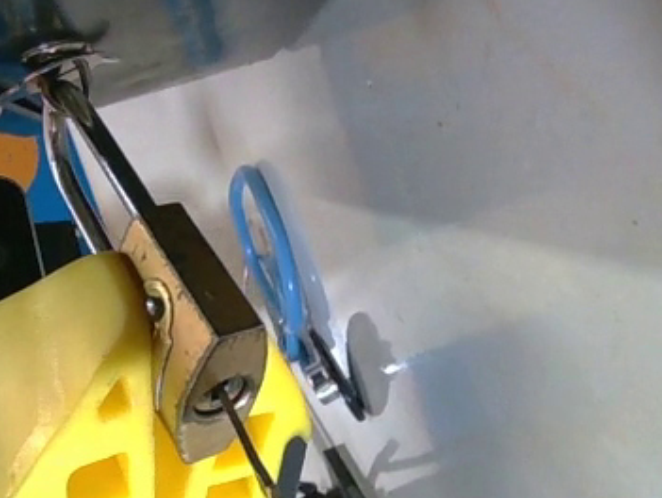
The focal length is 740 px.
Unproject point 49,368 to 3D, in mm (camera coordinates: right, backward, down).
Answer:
(-40, -102, 17)

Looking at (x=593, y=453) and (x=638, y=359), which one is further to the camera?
(x=593, y=453)

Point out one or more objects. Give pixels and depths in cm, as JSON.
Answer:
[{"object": "brass padlock", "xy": [197, 353], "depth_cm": 9.5}]

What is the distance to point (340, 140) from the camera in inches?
8.01

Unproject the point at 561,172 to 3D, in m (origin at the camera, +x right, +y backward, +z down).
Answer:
(0.028, -0.092, -0.009)

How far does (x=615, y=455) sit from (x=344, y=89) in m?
0.11

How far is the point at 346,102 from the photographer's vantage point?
0.18 m

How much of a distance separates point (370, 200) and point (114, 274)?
0.10 m

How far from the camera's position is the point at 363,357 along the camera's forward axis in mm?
287

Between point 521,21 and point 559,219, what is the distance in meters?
0.03

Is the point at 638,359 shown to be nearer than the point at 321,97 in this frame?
Yes

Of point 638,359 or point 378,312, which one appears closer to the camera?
point 638,359

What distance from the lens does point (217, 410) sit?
106 millimetres

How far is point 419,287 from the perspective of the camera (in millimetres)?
173

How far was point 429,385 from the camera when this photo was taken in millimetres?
194

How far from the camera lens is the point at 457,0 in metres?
0.10

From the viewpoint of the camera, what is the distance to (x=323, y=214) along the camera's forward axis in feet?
0.88
